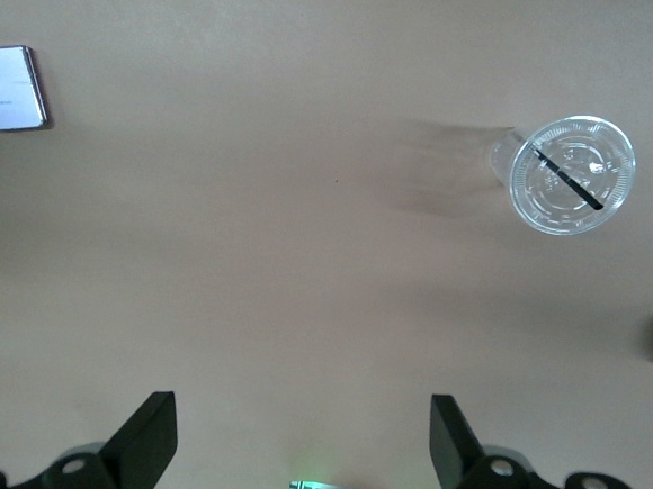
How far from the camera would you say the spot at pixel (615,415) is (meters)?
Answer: Maybe 0.578 metres.
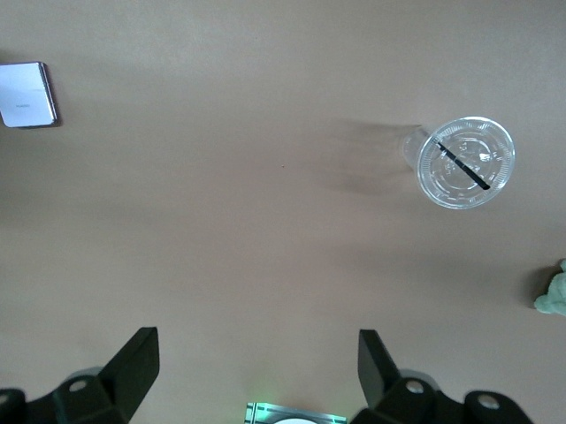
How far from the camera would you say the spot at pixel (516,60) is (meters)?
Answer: Maybe 0.448 metres.
